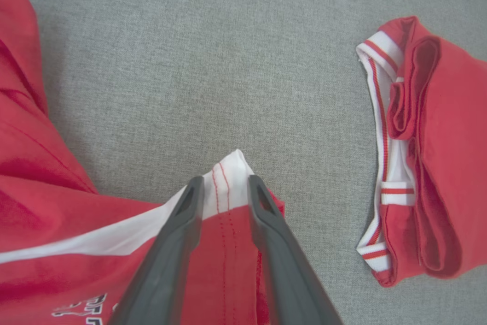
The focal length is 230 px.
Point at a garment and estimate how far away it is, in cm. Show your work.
Position in the image: (448, 224)
Endpoints: (442, 38), (442, 277)
Size in pixels = 277 − 38 = 239 px
Real size ≈ 14.4 cm
Depth = focal length × real size / size in pixels = 230 × 14.4 / 239 = 13.9 cm
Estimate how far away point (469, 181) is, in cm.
14.3
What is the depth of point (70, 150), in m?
0.130
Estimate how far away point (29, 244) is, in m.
0.096
